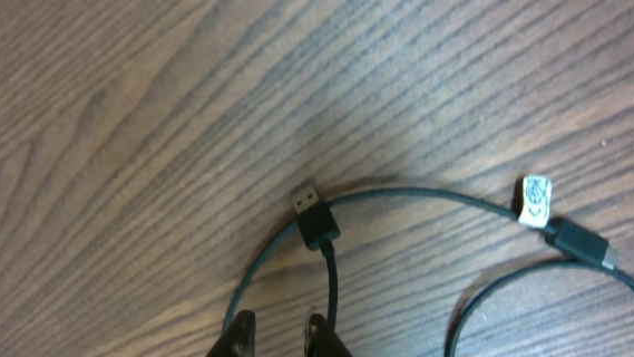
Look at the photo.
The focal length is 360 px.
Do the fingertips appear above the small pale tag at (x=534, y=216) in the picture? No.
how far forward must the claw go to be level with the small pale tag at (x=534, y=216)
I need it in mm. 56mm.
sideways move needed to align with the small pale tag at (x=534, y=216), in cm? Right 10.1cm.
